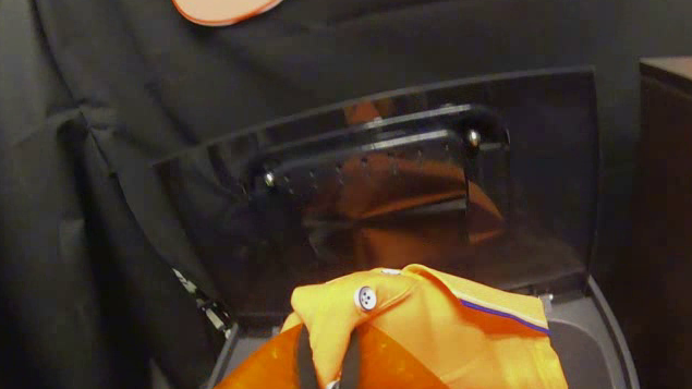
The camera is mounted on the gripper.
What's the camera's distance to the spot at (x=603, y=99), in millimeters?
479 mm
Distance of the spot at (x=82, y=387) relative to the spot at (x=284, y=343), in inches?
30.8 in
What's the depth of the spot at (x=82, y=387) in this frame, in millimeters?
498 mm
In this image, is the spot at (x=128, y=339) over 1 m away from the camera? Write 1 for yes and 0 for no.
0
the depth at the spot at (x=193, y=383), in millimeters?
785 mm
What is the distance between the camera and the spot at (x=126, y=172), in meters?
0.657 m
